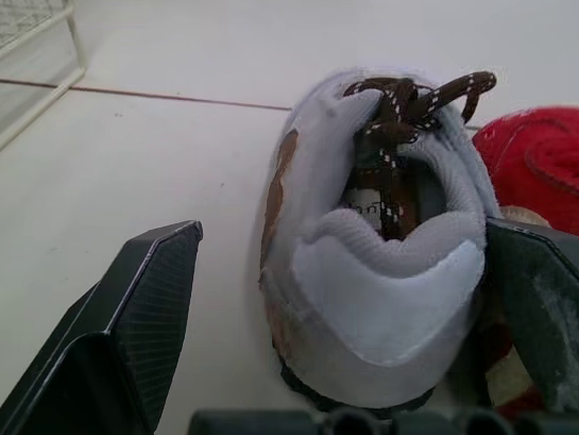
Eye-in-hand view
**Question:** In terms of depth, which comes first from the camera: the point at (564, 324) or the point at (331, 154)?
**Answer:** The point at (564, 324)

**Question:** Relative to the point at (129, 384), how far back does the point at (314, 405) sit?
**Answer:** ~35 mm

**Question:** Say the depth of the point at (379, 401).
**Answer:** ~88 mm

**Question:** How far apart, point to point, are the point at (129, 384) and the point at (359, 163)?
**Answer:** ~65 mm

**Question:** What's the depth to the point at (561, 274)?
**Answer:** ~69 mm

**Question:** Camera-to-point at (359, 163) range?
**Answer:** ~95 mm

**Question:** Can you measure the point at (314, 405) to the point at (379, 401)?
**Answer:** ~20 mm

